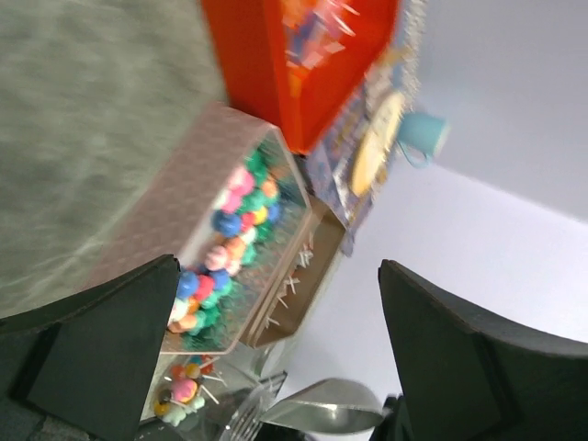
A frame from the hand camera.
The side offset from the fingertips to the grey metal scoop near [335, 406] works out to 5.1 centimetres to the right.
To be level with the grey metal scoop near [335, 406], the gripper must still advance 0.9 centimetres.
